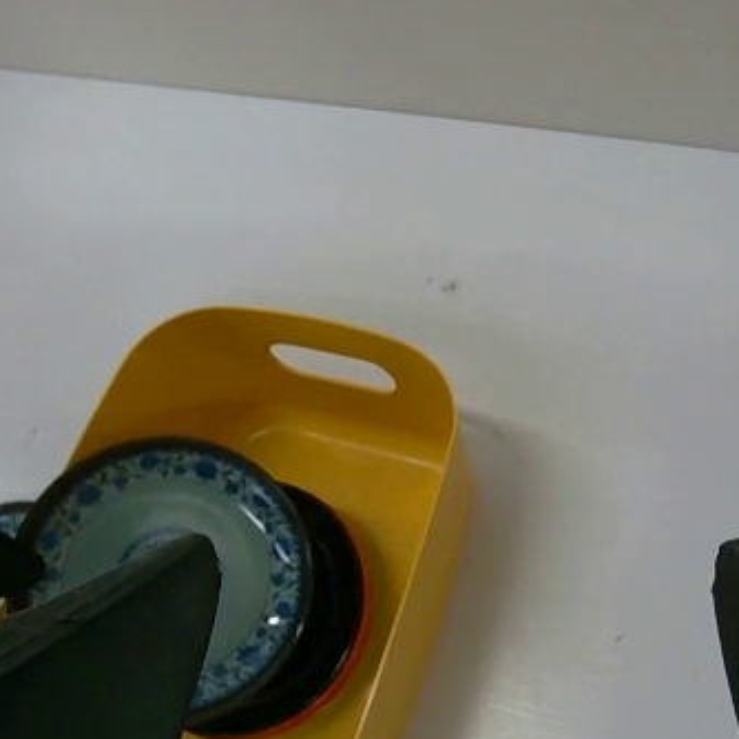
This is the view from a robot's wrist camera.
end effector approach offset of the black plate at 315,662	13.2 cm
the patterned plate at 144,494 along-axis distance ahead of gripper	18.9 cm
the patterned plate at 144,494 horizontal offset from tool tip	17.8 cm left
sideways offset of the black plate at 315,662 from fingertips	9.3 cm left
